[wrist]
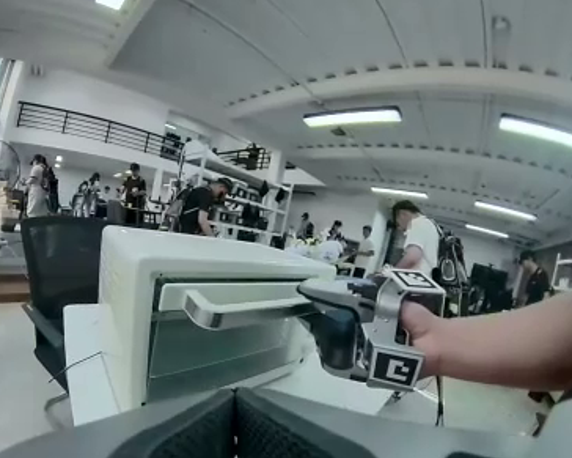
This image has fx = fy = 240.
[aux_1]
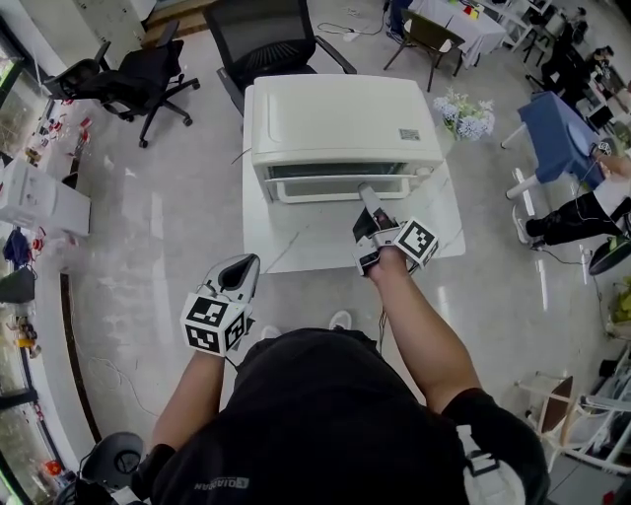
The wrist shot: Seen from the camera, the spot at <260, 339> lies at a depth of 0.4m.
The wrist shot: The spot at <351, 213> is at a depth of 4.9m.
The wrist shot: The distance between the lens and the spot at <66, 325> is 0.4m.
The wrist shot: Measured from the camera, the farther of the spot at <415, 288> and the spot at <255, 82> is the spot at <255, 82>.
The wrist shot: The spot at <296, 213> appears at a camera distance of 5.3m.
